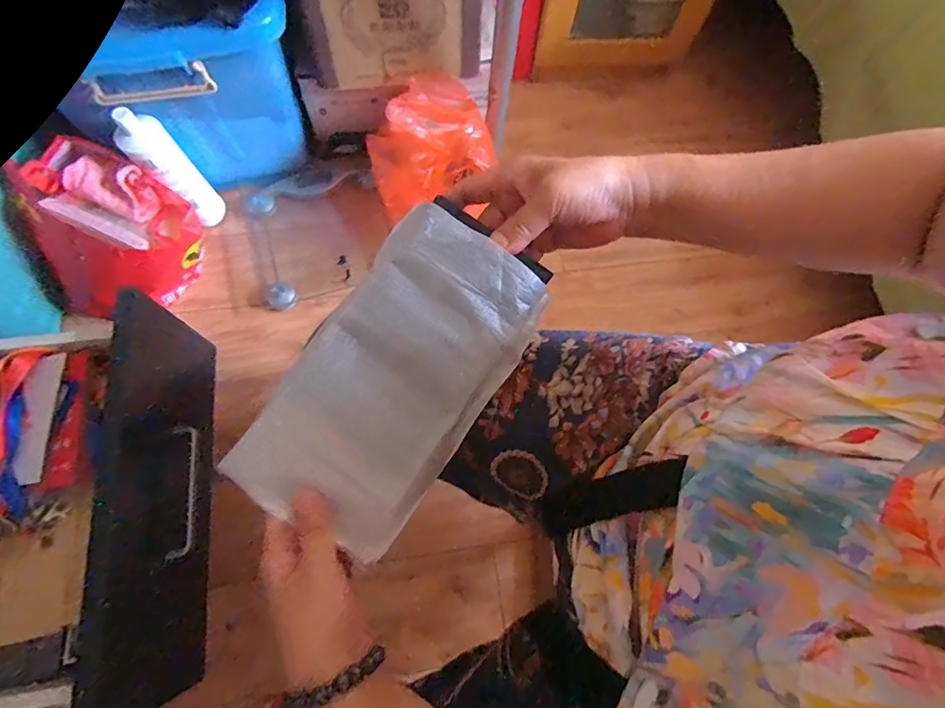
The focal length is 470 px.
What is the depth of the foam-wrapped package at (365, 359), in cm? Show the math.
Edges: (486, 229), (279, 517)
Actual size ≈ 25.0 cm
Size in the image = sqrt((486 - 279)^2 + (517 - 229)^2) = 355 px
Distance = focal length * actual size / size in the image = 470 * 25.0 / 355 = 33.1 cm
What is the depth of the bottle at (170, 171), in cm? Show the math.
Edges: (112, 110), (225, 213)
Actual size ≈ 26.8 cm
Size in the image = sqrt((225 - 112)^2 + (213 - 110)^2) = 153 px
Distance = focal length * actual size / size in the image = 470 * 26.8 / 153 = 82.3 cm
